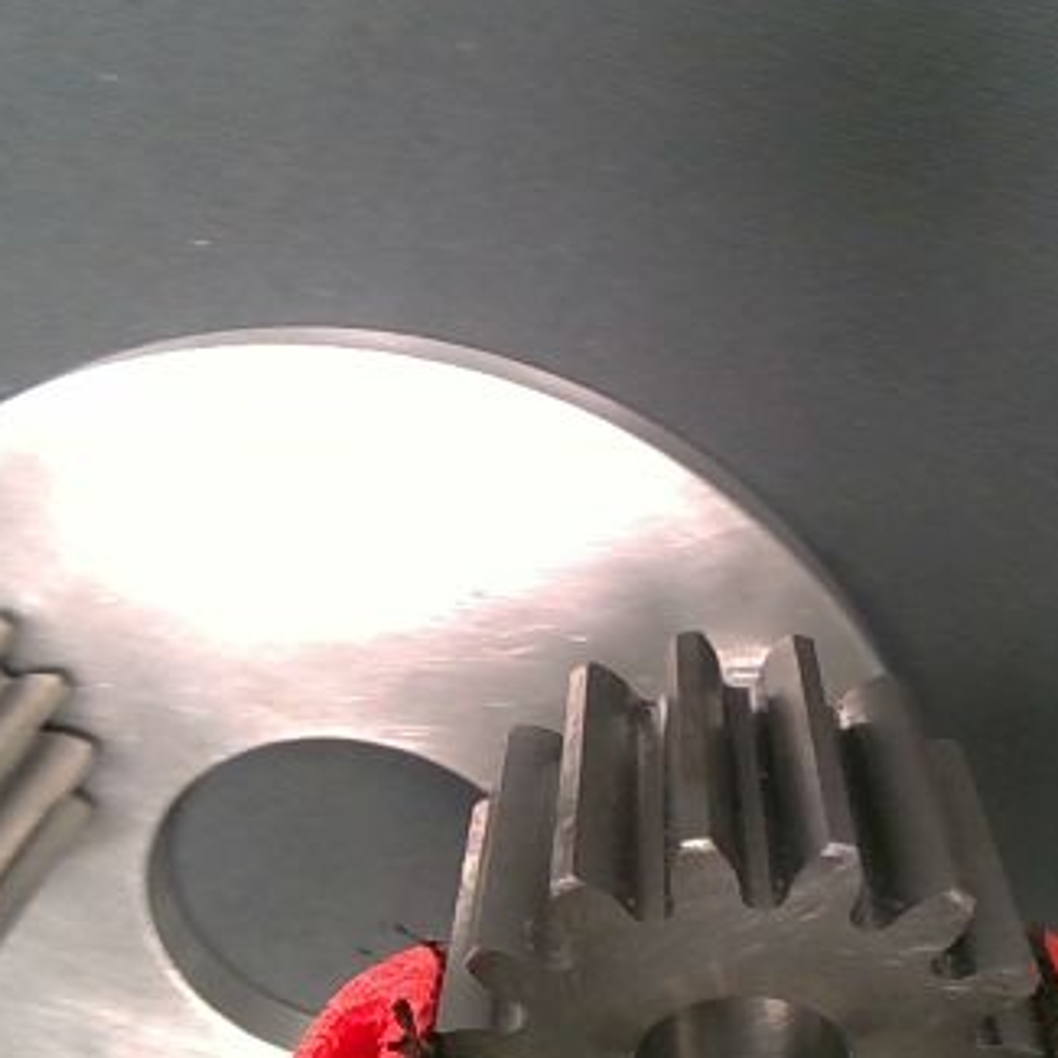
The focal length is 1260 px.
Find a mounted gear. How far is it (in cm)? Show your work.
Location: (737, 935)
Opposite edges: (457, 940), (1030, 940)
Size in pixels = 1030 − 457 = 573 px
Physical size ≈ 3.8 cm
Distance from the camera = focal length × physical size ÷ size in pixels = 1260 × 3.8 ÷ 573 = 8.4 cm
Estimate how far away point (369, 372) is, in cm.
12.0
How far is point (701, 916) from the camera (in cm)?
7.9
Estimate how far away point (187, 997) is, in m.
0.160
